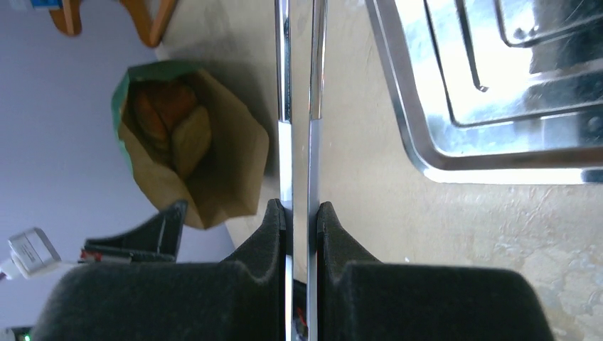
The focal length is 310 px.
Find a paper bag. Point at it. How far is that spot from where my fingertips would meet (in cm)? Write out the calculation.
Where the fingertips would meet: at (304, 207), depth ≈ 15.0 cm
Paper bag: at (239, 173), depth ≈ 52.9 cm
Ahead = object depth - fingertip depth = 52.9 - 15.0 = 37.9 cm
Right of the fingertips ≈ -11.4 cm
Down from the fingertips ≈ -1.8 cm
Straight-line distance = sqrt(ahead^2 + right^2 + down^2) = sqrt(37.9^2 + (-11.4)^2 + (-1.8)^2) = 39.6 cm
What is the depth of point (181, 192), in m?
0.409
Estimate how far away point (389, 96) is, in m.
0.269
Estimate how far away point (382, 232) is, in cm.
34.3
